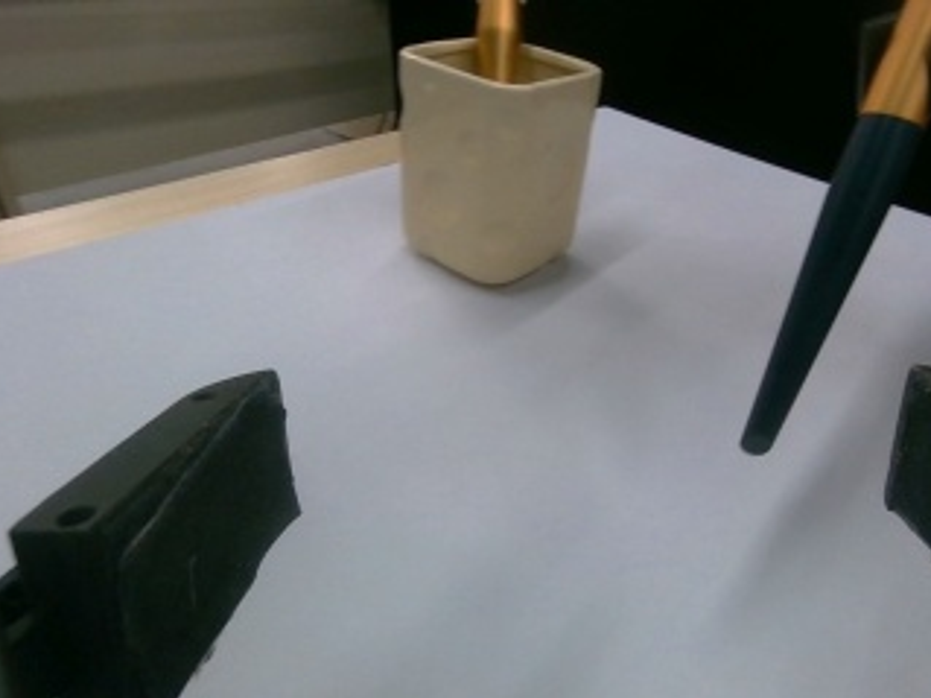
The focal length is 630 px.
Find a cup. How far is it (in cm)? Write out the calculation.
Position in the image: (491, 135)
Edge pixels: (478, 280), (499, 83)
Size in pixels = sqrt((499 - 478)^2 + (280 - 83)^2) = 198 px
Actual size ≈ 10.0 cm
Depth = focal length * actual size / size in pixels = 630 * 10.0 / 198 = 31.8 cm
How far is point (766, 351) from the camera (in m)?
0.329
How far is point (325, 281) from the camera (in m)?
0.335
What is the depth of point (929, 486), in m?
0.084
